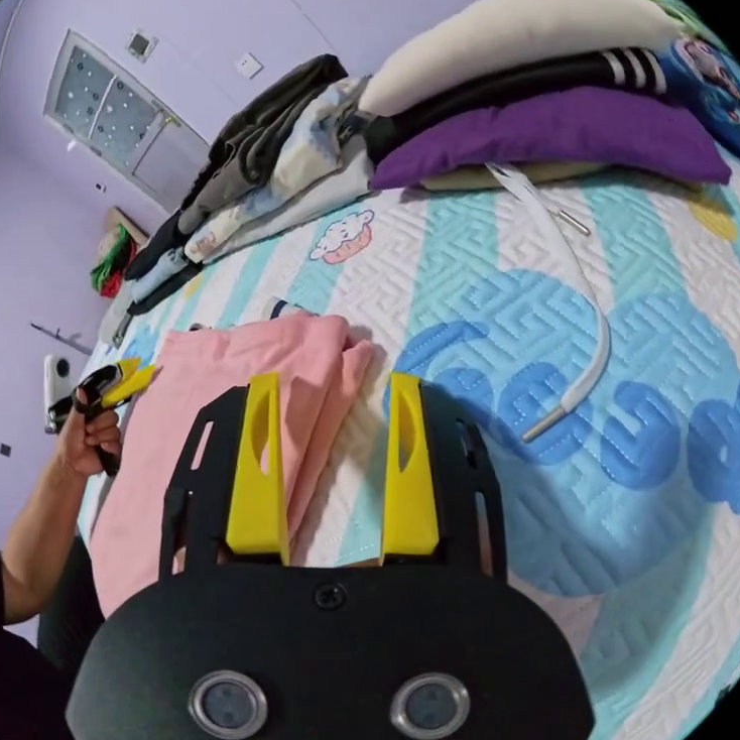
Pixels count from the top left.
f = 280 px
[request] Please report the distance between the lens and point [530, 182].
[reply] 0.153 meters, roughly.
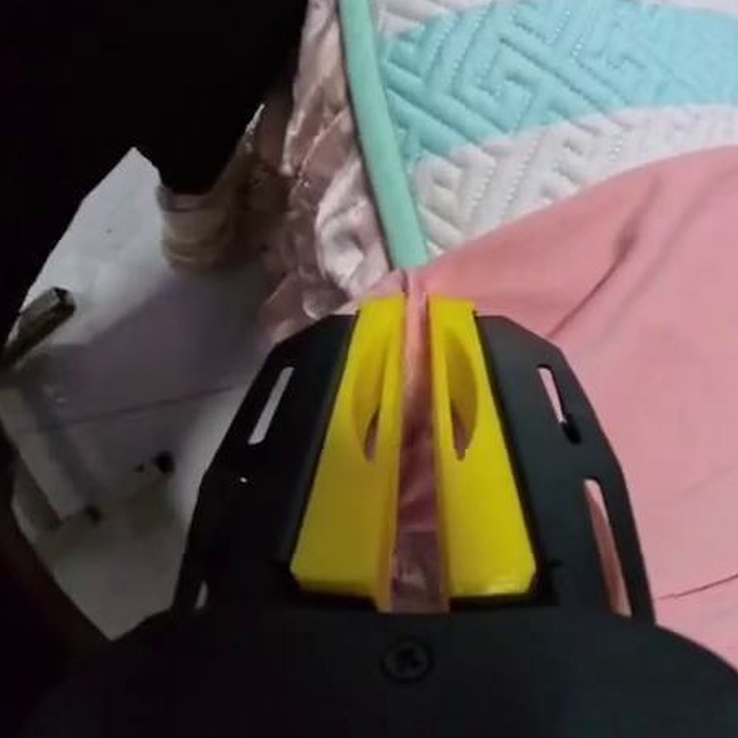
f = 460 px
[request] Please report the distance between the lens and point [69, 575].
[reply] 0.543 meters, roughly.
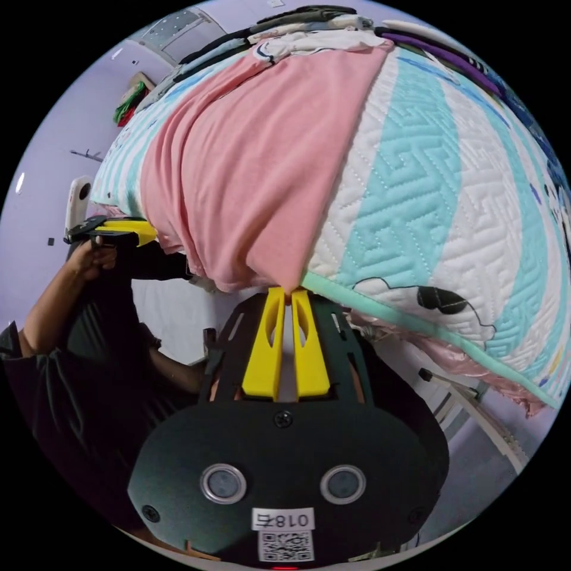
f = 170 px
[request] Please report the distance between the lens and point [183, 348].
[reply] 0.746 meters, roughly.
